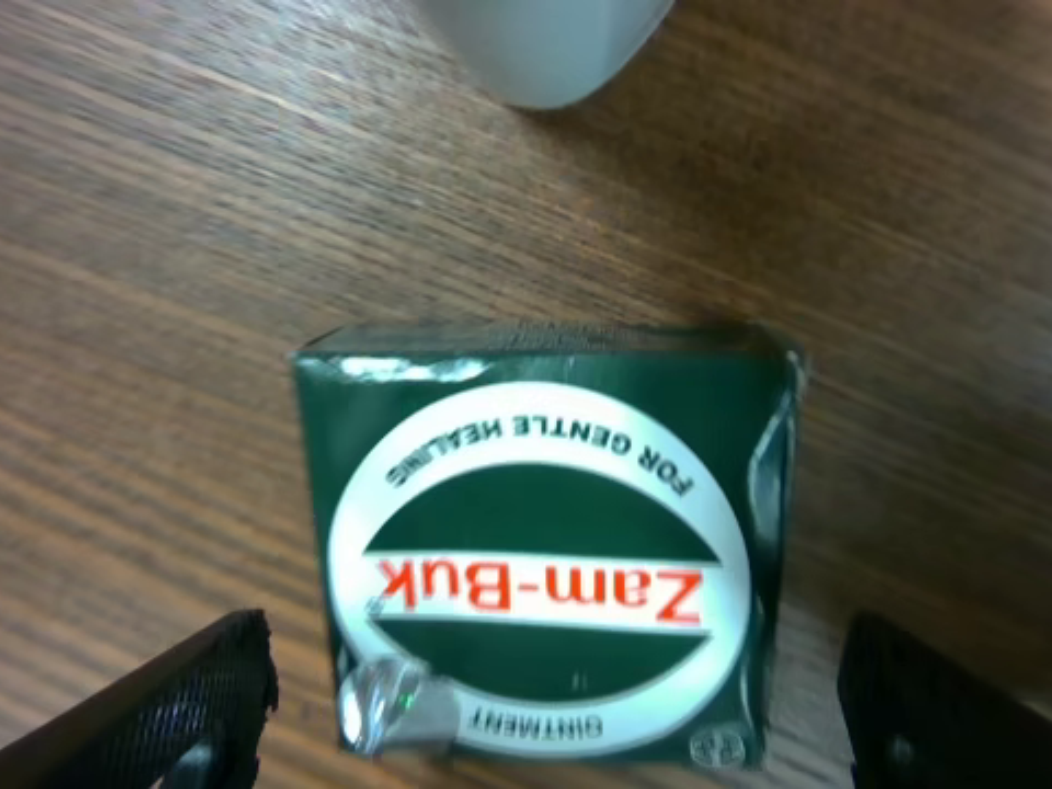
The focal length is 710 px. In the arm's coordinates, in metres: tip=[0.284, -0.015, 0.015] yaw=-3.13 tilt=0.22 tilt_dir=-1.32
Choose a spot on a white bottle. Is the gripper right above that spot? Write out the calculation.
White bottle: pixel (542, 47)
Going straight down, the gripper lands at: (554, 648)
Gap right in the image ≈ -0.004 m
Gap up in the image ≈ 0.080 m
Image right, in the arm's axes = (cos(yaw), sin(yaw)) = (cos(-3.13), sin(-3.13)) = (-1.000, -0.012)
Image up, in the arm's axes = (-sin(yaw), cos(yaw)) = (0.012, -1.000)
Move = gap right × image right + gap up × image up = -0.004 × (-1.000, -0.012) + 0.080 × (0.012, -1.000) = (0.005, -0.080) m
Goal = tip + move = (0.284, -0.015) + (0.005, -0.080) = (0.289, -0.095) m
Distance to move = √(0.005² + (-0.080)²) = 0.080 m
Lined up (within 0.02 m)? 0.080 ≥ 0.02, so no
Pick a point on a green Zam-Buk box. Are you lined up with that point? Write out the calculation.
Green Zam-Buk box: pixel (551, 461)
Going straight down, the gripper lands at: (554, 648)
Gap right in the image ≈ -0.001 m
Gap up in the image ≈ 0.027 m
Image right, in the arm's axes = (cos(yaw), sin(yaw)) = (cos(-3.13), sin(-3.13)) = (-1.000, -0.012)
Image up, in the arm's axes = (-sin(yaw), cos(yaw)) = (0.012, -1.000)
Move = gap right × image right + gap up × image up = -0.001 × (-1.000, -0.012) + 0.027 × (0.012, -1.000) = (0.001, -0.027) m
Goal = tip + move = (0.284, -0.015) + (0.001, -0.027) = (0.285, -0.042) m
Distance to move = √(0.001² + (-0.027)²) = 0.027 m
Lined up (within 0.02 m)? 0.027 ≥ 0.02, so no
